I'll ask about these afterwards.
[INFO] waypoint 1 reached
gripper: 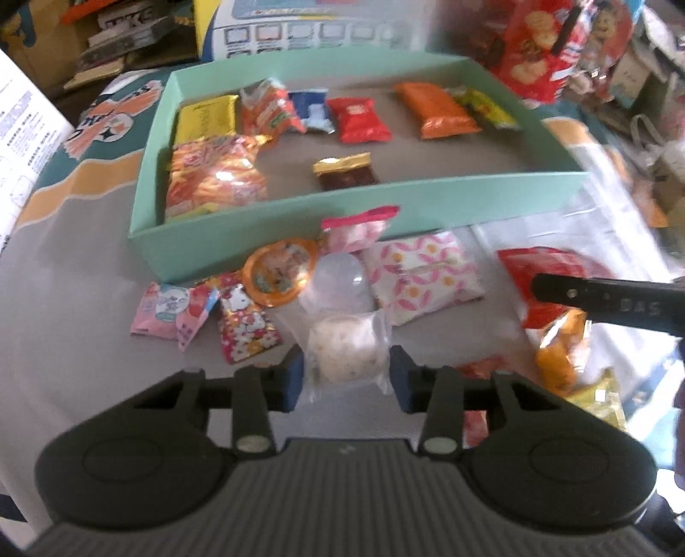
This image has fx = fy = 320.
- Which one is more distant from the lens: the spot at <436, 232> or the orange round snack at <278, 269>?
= spot at <436, 232>
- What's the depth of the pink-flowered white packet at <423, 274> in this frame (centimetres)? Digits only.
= 21.6
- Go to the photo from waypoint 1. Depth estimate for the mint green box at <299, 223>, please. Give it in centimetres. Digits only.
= 19.2
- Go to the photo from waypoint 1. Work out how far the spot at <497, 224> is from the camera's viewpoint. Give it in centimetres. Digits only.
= 26.4
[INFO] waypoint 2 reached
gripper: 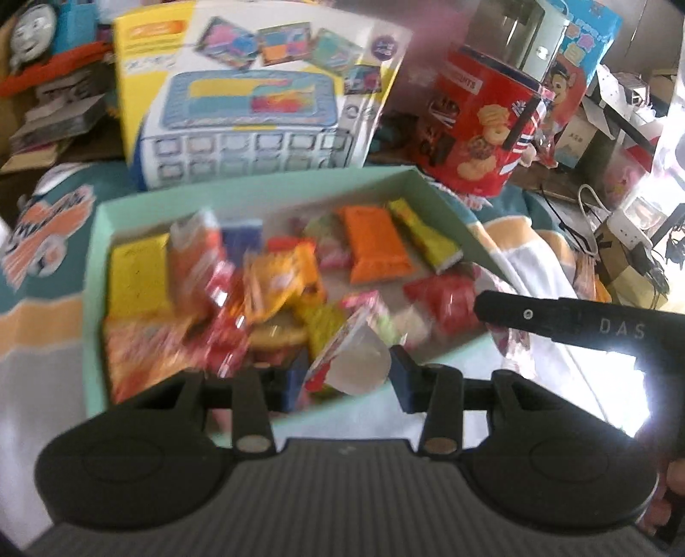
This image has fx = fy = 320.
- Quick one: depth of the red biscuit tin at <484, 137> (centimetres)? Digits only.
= 41.6
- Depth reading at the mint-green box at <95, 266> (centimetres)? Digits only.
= 22.0
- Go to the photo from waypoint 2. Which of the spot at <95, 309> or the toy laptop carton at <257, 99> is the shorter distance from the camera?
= spot at <95, 309>
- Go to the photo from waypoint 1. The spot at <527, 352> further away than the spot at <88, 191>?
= no
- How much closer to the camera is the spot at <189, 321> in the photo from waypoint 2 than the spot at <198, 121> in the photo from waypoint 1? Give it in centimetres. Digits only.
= 4.5
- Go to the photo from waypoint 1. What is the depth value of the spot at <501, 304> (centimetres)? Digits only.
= 22.2
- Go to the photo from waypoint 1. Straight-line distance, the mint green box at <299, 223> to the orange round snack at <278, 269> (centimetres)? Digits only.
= 3.2
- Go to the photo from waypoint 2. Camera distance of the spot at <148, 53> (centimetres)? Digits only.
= 21.4
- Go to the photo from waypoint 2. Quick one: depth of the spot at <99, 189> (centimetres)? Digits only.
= 33.1
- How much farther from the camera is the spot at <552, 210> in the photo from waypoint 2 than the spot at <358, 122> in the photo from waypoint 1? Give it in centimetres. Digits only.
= 30.9
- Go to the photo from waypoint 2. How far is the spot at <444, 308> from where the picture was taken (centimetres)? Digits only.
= 30.2
